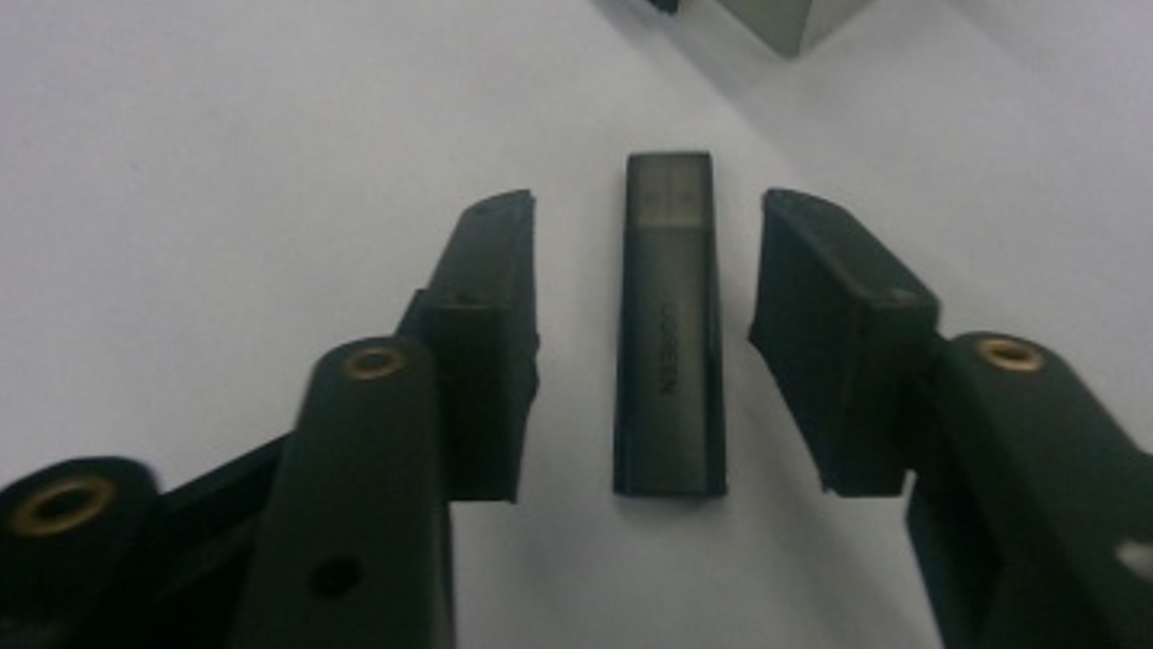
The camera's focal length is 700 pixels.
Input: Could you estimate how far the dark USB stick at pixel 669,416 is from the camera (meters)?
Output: Somewhere near 0.113 meters.
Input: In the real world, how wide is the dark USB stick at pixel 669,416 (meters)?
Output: Just about 0.016 meters.
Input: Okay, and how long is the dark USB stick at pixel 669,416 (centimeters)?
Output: Somewhere around 5.9 centimeters.
